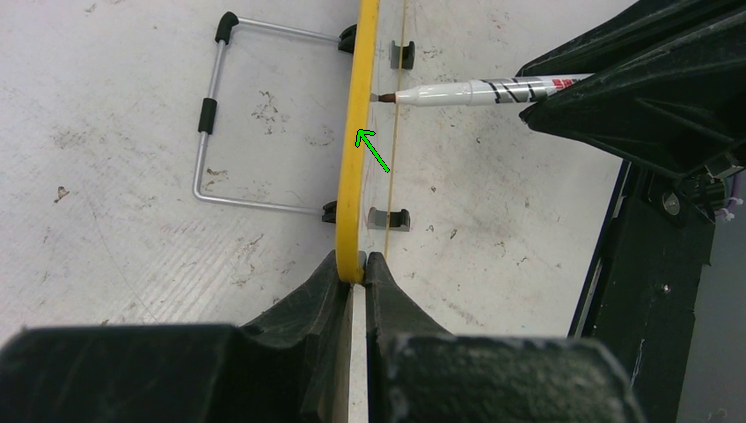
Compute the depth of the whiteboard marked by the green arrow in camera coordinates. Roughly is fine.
4 inches
